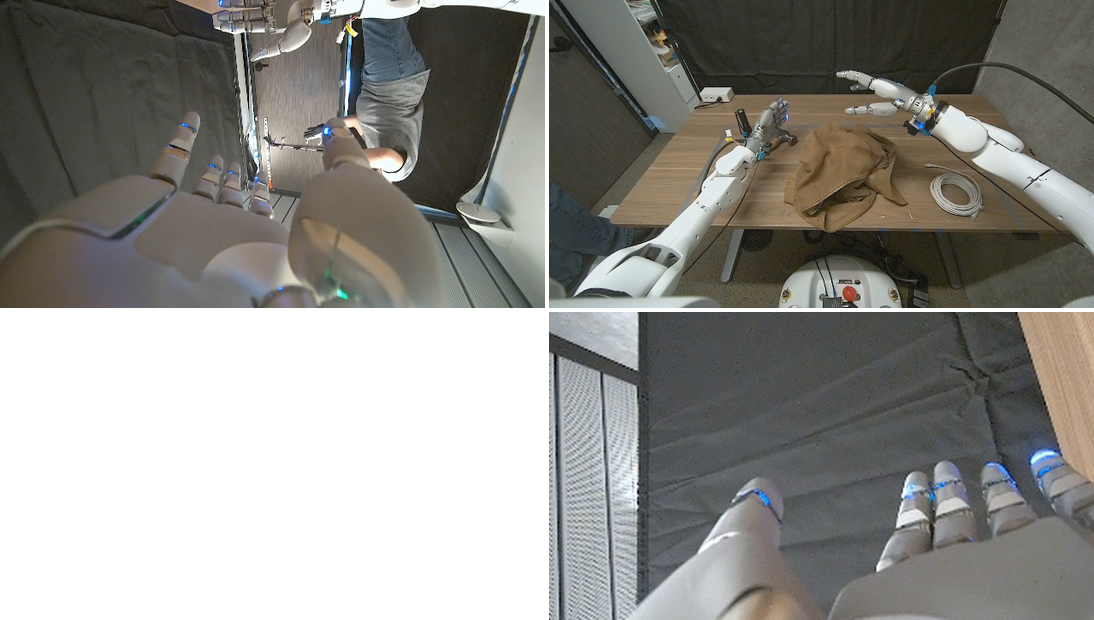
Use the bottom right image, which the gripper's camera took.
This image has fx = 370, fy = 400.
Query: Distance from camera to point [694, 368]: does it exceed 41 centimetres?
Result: Yes
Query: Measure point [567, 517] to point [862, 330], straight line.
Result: 144.6 centimetres
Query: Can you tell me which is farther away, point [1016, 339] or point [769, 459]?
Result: Point [769, 459]
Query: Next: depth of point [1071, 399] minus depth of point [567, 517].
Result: -120.7 centimetres
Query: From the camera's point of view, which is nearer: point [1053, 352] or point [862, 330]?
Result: Point [1053, 352]
